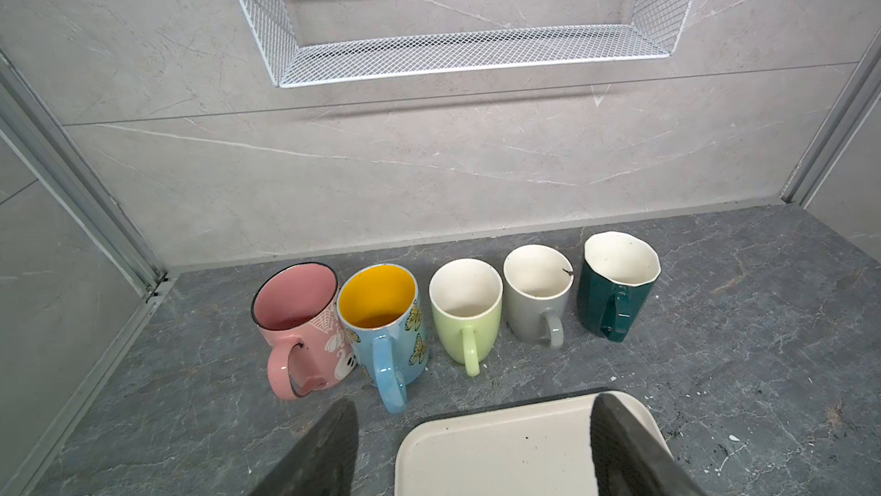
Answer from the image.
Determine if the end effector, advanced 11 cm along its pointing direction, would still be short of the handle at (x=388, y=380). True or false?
true

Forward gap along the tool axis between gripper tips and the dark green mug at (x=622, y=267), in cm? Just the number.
30.3

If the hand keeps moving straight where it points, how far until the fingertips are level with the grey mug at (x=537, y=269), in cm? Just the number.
30.1

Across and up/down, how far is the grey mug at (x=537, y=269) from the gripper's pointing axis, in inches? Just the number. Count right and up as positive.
3.3, -6.0

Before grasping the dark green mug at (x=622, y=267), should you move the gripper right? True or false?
true

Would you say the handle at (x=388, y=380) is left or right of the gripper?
left

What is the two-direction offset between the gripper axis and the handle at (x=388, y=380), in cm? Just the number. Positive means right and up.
-7.7, -17.3

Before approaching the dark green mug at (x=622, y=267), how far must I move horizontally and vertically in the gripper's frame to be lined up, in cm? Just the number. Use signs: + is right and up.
19.2, -15.2

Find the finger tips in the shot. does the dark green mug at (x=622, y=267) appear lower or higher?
higher

